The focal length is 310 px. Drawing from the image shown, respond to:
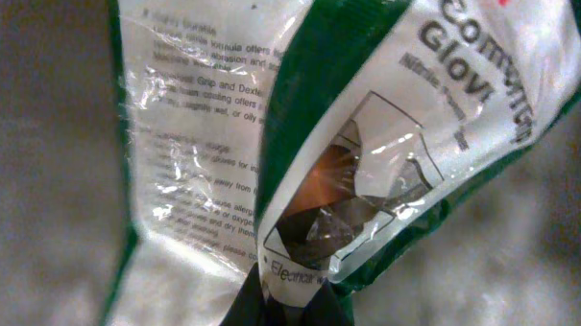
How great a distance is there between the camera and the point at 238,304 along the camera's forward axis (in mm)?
69

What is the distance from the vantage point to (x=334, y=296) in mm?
72

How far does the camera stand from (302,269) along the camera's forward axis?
0.077m

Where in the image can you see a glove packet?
[385,129]

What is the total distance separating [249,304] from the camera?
2.70 inches

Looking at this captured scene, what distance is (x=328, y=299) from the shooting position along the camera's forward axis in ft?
0.231

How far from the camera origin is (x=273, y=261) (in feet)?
0.257

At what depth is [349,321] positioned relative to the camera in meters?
0.063
